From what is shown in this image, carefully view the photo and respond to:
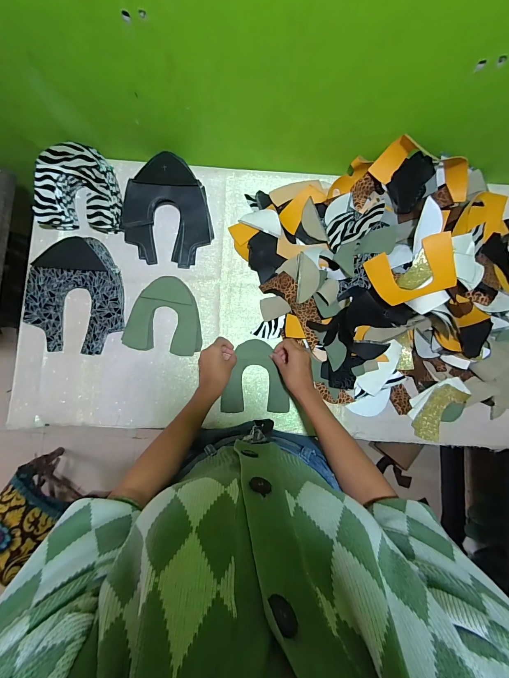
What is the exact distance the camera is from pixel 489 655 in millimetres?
180

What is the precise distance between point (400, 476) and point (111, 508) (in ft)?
4.559

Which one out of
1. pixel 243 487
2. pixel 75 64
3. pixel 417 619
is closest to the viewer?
pixel 417 619

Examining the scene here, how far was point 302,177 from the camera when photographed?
2.267ft

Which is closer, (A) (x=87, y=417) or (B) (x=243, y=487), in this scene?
(B) (x=243, y=487)

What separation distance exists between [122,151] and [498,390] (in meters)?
0.983

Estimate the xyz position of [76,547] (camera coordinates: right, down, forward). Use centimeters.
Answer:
(-15.6, 18.3, 26.1)

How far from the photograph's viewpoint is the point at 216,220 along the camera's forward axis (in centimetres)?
67.8

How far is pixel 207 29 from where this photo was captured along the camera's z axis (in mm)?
419

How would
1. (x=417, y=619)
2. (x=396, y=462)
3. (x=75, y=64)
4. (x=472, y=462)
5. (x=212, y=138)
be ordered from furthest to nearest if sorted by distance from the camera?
(x=396, y=462) → (x=472, y=462) → (x=212, y=138) → (x=75, y=64) → (x=417, y=619)

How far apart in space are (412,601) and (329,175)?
0.748 metres

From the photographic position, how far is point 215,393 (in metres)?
0.537

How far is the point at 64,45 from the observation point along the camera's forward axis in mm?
449

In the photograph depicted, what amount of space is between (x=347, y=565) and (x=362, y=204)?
26.33 inches

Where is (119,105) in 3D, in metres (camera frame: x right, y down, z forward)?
(-0.248, -0.428, 0.544)

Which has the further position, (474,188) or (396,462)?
(396,462)

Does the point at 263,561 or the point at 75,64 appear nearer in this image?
the point at 263,561

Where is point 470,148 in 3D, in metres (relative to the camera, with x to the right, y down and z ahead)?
(0.431, -0.381, 0.591)

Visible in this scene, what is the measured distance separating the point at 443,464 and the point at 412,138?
53.09 inches

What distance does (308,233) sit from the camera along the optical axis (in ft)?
2.203

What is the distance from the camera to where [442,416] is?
2.129ft

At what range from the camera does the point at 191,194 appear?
64.4cm

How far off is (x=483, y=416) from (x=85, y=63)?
0.999 metres
